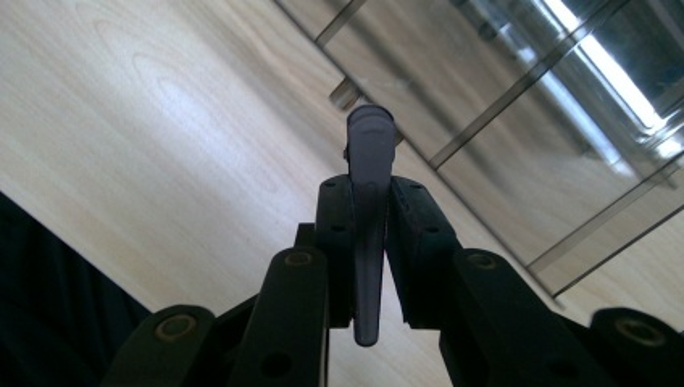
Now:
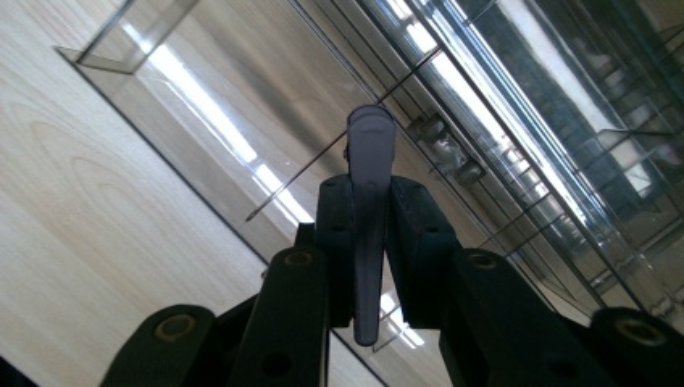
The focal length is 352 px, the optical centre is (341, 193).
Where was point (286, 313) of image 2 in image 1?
on the gripper
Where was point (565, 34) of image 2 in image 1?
out of view
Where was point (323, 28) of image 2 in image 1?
out of view
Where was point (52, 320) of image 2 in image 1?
[119, 214]
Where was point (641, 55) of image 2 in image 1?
out of view
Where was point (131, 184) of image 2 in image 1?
[187, 76]
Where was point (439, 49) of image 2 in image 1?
out of view
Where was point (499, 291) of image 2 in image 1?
on the gripper
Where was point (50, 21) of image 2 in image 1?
out of view
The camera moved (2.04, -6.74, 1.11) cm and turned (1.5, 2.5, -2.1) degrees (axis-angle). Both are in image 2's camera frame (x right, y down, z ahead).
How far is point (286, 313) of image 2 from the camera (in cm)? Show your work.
Match in image 1: it moves with the camera, so can't triangulate
Estimated depth ~ 5.7 cm
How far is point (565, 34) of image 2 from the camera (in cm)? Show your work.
Match in image 1: out of view, so can't triangulate
Estimated depth ~ 20.1 cm
